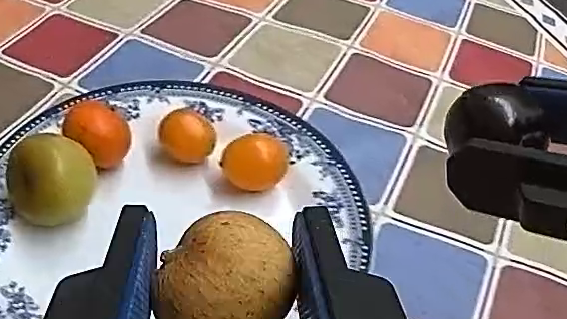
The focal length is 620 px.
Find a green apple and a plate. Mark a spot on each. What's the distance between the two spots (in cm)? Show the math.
Green apple: at (49, 167), depth ≈ 29.7 cm
Plate: at (10, 262), depth ≈ 28.8 cm
Gap in the image plane ≈ 5.3 cm
Depth gap = 29.7 - 28.8 = 0.9 cm
Straight-line distance = √(gap in the image plane² + depth gap²) = √(5.3² + 0.9²) = 5.4 cm
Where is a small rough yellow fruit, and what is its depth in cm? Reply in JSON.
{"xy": [227, 285], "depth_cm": 10.1}
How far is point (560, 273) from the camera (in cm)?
30.4
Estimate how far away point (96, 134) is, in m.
0.334
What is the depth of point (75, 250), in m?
0.305
